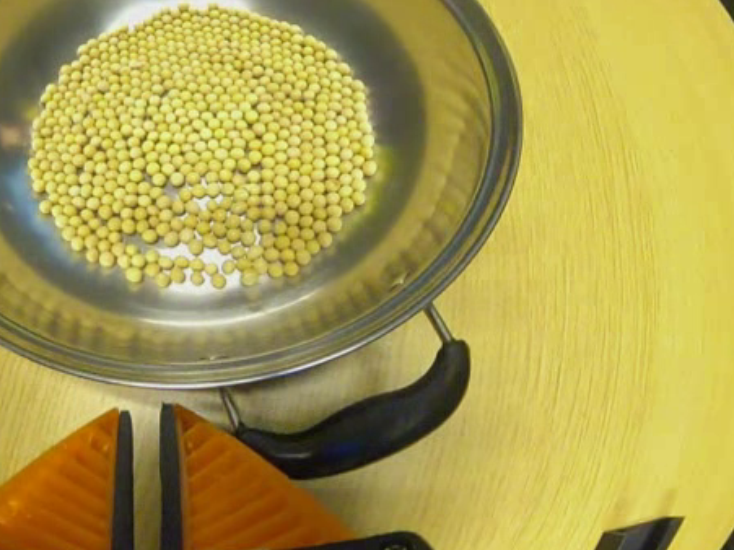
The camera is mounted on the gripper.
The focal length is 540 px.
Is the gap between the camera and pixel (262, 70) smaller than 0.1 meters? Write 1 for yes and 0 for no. 0
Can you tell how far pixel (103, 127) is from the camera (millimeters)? Approximately 222 millimeters.
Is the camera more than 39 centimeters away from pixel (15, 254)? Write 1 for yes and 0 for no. 0
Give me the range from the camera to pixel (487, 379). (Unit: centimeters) 23.7 centimeters, roughly.
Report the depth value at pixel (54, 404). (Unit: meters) I'd estimate 0.198 meters.
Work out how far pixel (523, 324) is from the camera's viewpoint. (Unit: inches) I'd estimate 9.8 inches.
